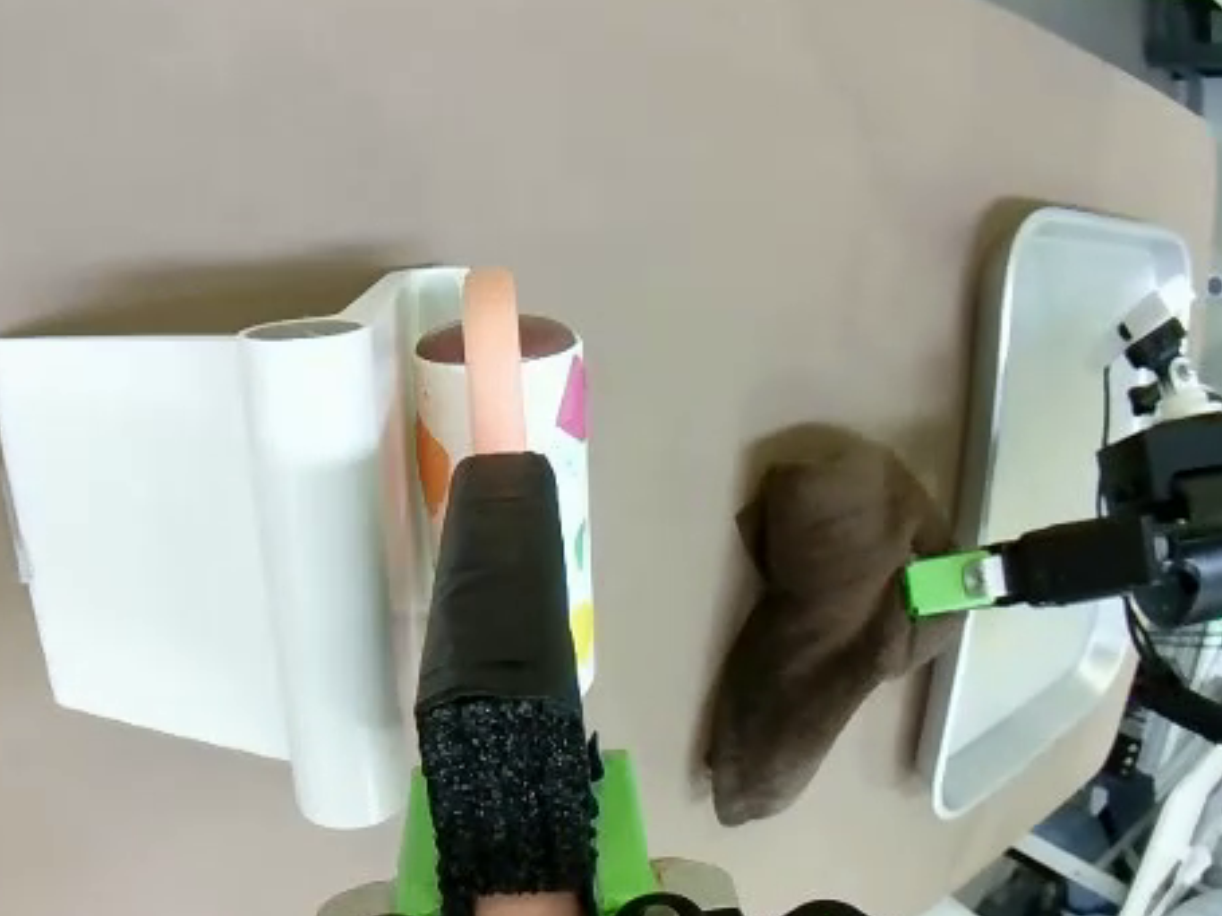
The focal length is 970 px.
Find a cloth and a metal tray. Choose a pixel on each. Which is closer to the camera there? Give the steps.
Cloth: at (836, 517), depth ≈ 37.6 cm
Metal tray: at (1027, 672), depth ≈ 61.3 cm
Comparison: 37.6 < 61.3
Answer: cloth
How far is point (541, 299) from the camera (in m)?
0.30
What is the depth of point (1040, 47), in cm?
42.1
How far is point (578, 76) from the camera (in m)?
0.28
